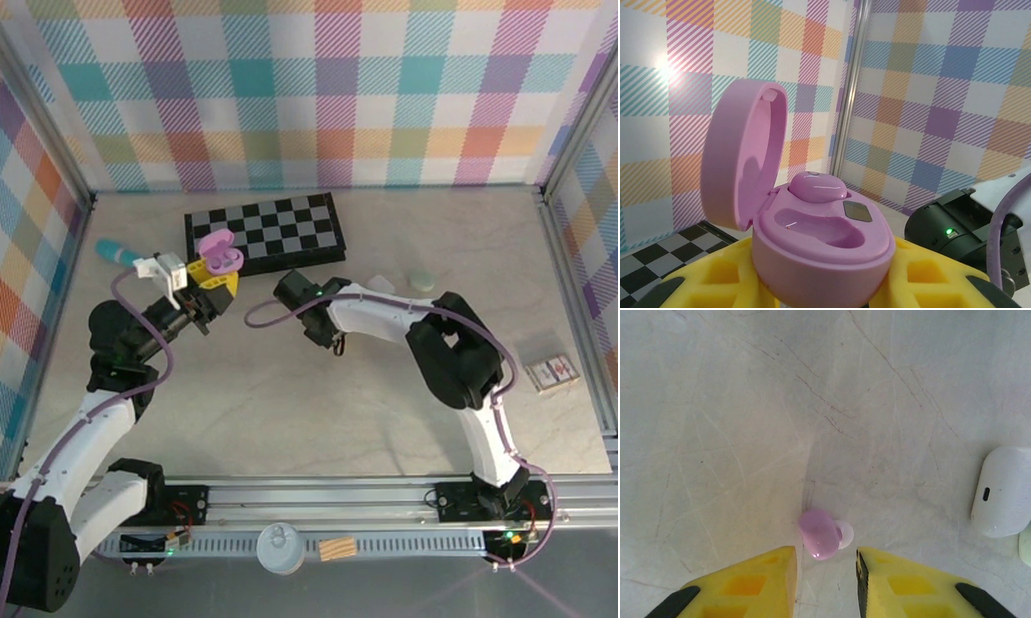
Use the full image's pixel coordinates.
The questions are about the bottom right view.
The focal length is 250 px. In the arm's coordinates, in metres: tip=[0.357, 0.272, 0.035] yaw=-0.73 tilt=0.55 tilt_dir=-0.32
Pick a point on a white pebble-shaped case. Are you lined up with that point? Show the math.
White pebble-shaped case: pixel (1001, 493)
Where the gripper would land: (815, 548)
Error right in the picture ~ 0.118 m
Error up in the picture ~ 0.002 m
Picture right, in the arm's axes = (cos(yaw), sin(yaw)) = (cos(-0.73), sin(-0.73)) = (0.745, -0.667)
Picture up, in the arm's axes = (-sin(yaw), cos(yaw)) = (0.667, 0.745)
Move = error right * picture right + error up * picture up = 0.118 * (0.745, -0.667) + 0.002 * (0.667, 0.745) = (0.089, -0.077) m
New position = tip + move = (0.357, 0.272) + (0.089, -0.077) = (0.446, 0.195) m
Distance to move = sqrt(0.089**2 + (-0.077)**2) = 0.118 m
Lined up (within 0.02 m)? 0.118 >= 0.02, so no
